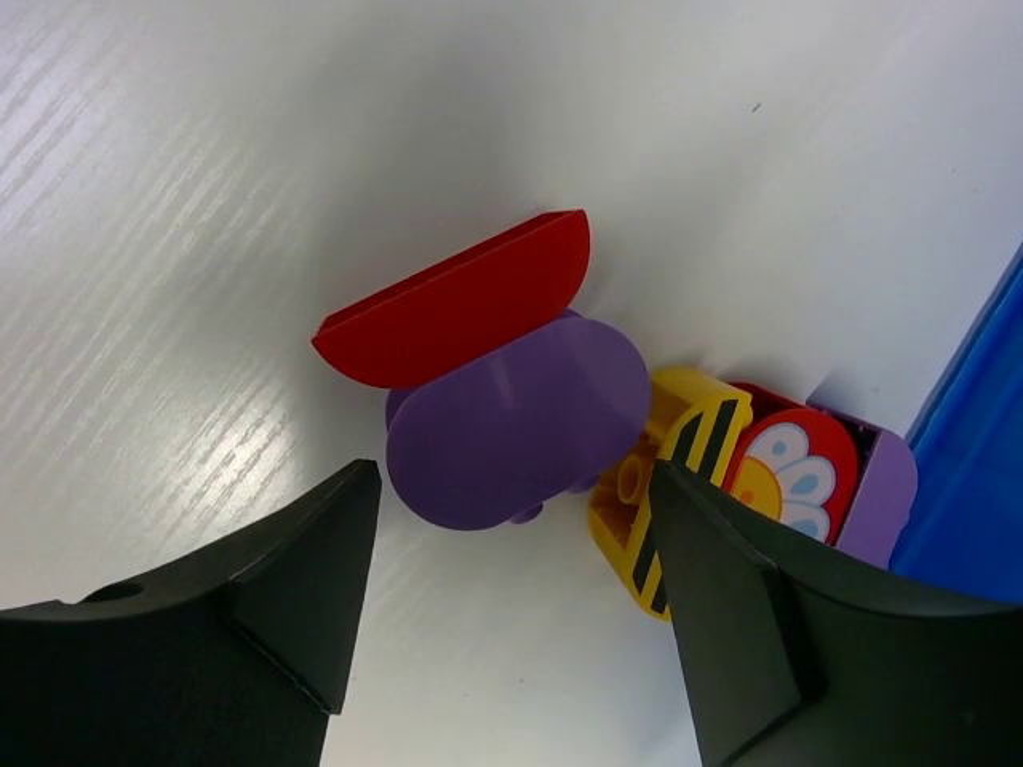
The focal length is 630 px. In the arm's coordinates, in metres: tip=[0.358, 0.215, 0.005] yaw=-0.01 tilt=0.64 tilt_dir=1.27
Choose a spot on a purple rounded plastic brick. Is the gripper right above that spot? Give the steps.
Purple rounded plastic brick: at (513, 430)
Going straight down, the gripper lands at: (511, 482)
Gap right in the picture ≈ 0.000 m
Gap up in the picture ≈ 0.015 m
Picture right, in the arm's axes = (cos(yaw), sin(yaw)) = (cos(-0.01), sin(-0.01)) = (1.000, -0.010)
Picture up, in the arm's axes = (-sin(yaw), cos(yaw)) = (0.010, 1.000)
Move = gap right × picture right + gap up × picture up = 0.000 × (1.000, -0.010) + 0.015 × (0.010, 1.000) = (0.000, 0.015) m
Goal = tip + move = (0.358, 0.215) + (0.000, 0.015) = (0.358, 0.230) m
Distance to move = √(0.000² + 0.015²) = 0.015 m
Lined up (within 0.02 m)? 0.015 < 0.02, so yes
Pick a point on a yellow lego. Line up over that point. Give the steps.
Yellow lego: at (697, 419)
Going straight down, the gripper lands at: (511, 482)
Gap right in the picture ≈ 0.044 m
Gap up in the picture ≈ 0.014 m
Picture right, in the arm's axes = (cos(yaw), sin(yaw)) = (cos(-0.01), sin(-0.01)) = (1.000, -0.010)
Picture up, in the arm's axes = (-sin(yaw), cos(yaw)) = (0.010, 1.000)
Move = gap right × picture right + gap up × picture up = 0.044 × (1.000, -0.010) + 0.014 × (0.010, 1.000) = (0.044, 0.014) m
Goal = tip + move = (0.358, 0.215) + (0.044, 0.014) = (0.402, 0.229) m
Distance to move = √(0.044² + 0.014²) = 0.046 m
Lined up before moving (within 0.02 m)? 0.046 ≥ 0.02, so no
